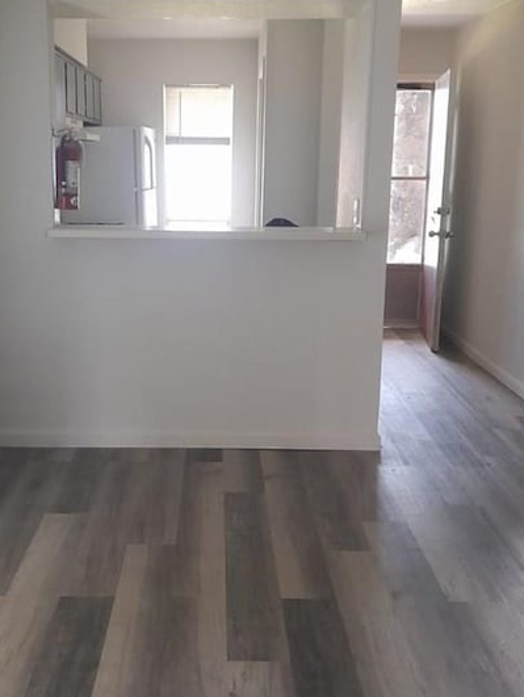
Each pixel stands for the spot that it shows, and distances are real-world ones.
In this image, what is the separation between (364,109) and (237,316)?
119 cm

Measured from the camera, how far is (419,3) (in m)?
5.17

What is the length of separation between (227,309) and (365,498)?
115 cm

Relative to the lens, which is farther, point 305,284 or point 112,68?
point 112,68

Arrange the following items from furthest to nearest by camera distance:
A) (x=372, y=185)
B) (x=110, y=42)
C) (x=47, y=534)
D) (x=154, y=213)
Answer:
(x=110, y=42)
(x=154, y=213)
(x=372, y=185)
(x=47, y=534)

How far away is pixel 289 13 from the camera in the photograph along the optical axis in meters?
3.66

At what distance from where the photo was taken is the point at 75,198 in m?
3.73

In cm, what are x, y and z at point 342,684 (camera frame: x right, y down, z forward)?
(23, 96, 216)

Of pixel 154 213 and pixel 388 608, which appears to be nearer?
pixel 388 608

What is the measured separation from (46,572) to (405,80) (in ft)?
17.2

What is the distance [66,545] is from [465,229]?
14.6 ft

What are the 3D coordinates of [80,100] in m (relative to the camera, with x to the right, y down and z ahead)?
(-1.40, -1.92, 5.54)

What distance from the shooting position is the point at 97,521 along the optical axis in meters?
3.05

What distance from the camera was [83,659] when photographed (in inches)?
86.5

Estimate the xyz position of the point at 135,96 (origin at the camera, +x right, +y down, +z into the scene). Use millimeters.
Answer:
(-1267, -2534, 7232)

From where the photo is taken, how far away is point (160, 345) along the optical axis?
12.4 ft

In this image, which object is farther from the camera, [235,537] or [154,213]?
[154,213]

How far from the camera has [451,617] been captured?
2511mm

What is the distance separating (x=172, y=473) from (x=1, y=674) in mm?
1515

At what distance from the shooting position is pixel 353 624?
244cm

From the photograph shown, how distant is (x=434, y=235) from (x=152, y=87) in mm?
3289

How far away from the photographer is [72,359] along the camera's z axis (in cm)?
377

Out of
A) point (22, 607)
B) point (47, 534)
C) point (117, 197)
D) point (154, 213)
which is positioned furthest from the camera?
point (154, 213)
